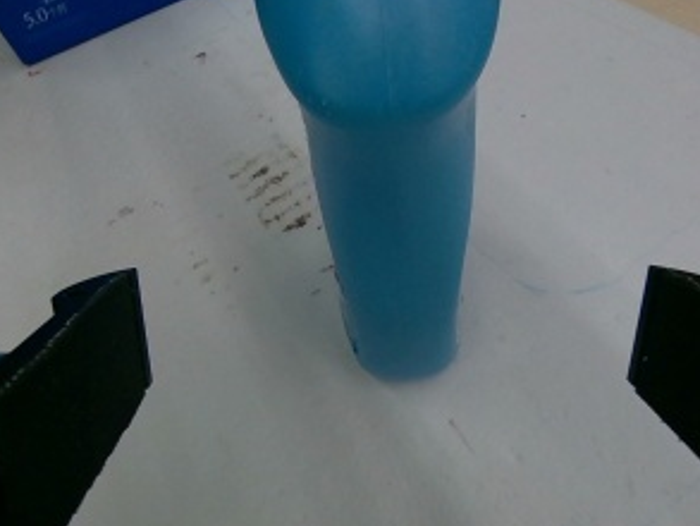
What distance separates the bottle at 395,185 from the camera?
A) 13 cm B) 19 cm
A

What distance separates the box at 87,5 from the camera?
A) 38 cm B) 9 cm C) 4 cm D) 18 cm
A

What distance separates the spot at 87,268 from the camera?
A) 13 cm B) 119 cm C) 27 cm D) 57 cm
C

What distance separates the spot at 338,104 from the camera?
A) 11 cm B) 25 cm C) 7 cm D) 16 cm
A

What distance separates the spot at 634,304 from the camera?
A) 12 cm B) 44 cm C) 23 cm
C

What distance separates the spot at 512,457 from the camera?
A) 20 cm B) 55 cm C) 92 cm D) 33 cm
A

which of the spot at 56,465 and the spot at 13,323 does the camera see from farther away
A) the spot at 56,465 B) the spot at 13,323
B

